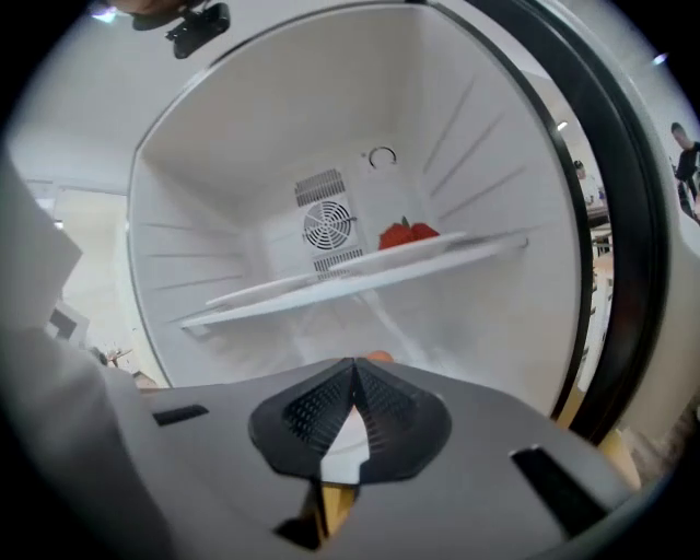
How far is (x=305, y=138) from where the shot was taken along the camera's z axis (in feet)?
0.665

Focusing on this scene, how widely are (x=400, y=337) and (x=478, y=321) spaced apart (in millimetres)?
136

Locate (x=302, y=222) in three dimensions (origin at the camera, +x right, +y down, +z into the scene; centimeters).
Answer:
(-9.4, -9.7, 27.9)

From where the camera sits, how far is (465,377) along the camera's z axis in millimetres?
168

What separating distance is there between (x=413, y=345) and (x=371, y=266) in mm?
219

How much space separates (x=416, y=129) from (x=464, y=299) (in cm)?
24.8

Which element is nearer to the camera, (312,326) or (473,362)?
(473,362)

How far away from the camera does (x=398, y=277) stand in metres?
0.104

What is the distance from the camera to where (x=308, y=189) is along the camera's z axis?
10.63 inches

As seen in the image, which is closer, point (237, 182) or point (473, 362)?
point (473, 362)

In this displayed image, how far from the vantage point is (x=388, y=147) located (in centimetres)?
24.2

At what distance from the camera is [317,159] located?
25.9 cm

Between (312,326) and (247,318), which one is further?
(312,326)

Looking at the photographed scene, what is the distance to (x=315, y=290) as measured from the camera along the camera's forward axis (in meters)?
0.110

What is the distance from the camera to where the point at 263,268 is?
298 millimetres

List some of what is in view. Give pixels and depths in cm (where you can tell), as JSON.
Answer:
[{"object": "white shelf", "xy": [328, 287], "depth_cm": 10.8}, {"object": "plate", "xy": [421, 245]}, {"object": "fan vent", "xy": [326, 228], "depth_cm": 26.4}]

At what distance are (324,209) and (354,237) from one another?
0.071 meters

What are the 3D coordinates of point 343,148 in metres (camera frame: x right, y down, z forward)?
(-0.020, -0.230, 0.251)
